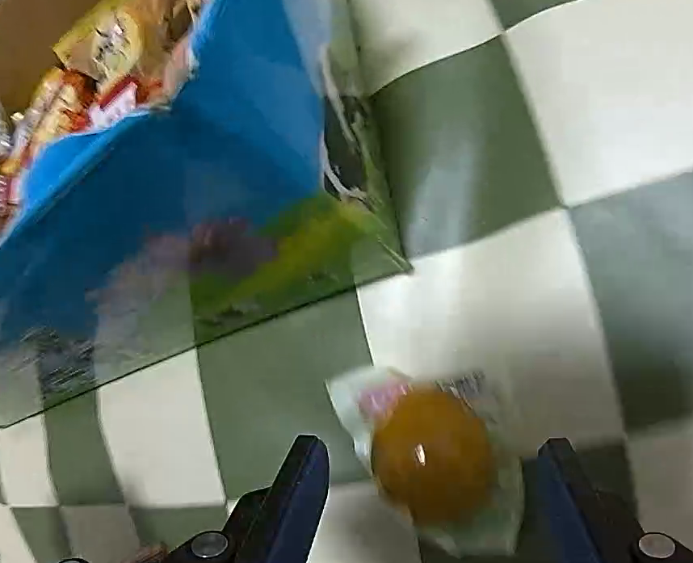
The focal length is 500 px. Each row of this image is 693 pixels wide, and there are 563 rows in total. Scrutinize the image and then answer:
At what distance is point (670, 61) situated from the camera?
0.13 m

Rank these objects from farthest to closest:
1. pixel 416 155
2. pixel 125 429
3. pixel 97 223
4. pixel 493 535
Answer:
1. pixel 125 429
2. pixel 416 155
3. pixel 493 535
4. pixel 97 223

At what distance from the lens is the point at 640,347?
12.9 cm

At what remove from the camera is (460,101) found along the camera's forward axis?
17.2 cm

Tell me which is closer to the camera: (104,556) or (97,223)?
(97,223)

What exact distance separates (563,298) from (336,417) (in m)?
0.09

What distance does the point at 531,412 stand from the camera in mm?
145

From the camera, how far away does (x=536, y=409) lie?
14.4 centimetres

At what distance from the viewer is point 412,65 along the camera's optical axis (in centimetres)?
18.4

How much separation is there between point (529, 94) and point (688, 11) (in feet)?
0.23

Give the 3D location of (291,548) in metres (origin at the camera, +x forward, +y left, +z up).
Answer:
(0.083, 0.012, -0.049)

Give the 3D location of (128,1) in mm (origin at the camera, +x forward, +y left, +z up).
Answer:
(241, 135, 165)

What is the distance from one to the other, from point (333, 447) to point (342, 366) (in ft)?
0.10

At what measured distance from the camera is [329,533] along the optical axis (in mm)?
173

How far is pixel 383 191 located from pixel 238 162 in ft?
0.25

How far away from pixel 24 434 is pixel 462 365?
30.5cm

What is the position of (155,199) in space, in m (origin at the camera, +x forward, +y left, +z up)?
(0.107, 0.044, 0.019)

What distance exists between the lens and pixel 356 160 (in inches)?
5.89

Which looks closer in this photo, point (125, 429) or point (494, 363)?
point (494, 363)

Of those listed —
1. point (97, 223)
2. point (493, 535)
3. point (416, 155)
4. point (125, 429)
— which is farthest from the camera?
point (125, 429)

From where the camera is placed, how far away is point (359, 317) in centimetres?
18.0

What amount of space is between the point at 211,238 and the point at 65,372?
13.7 centimetres

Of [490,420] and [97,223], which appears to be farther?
[490,420]
